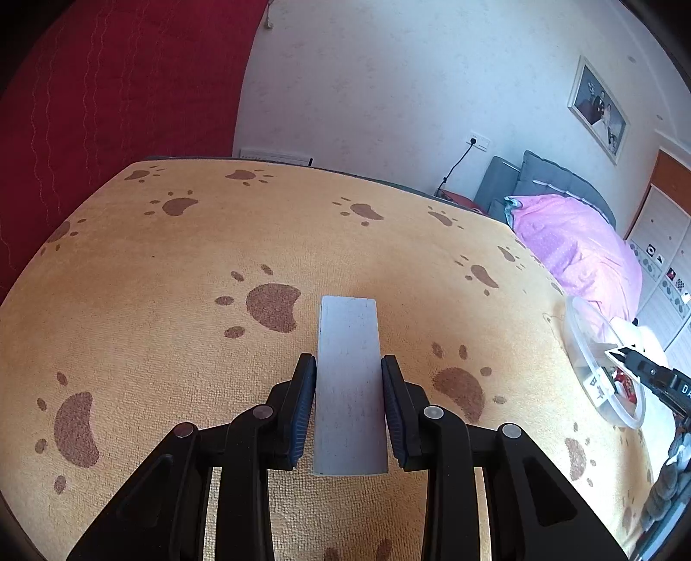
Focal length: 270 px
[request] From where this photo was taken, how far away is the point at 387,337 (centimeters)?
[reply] 18.1 centimeters
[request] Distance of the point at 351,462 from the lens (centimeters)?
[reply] 8.6 centimeters
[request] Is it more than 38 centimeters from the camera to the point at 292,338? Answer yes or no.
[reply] no
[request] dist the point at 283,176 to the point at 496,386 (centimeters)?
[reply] 35.2 centimeters
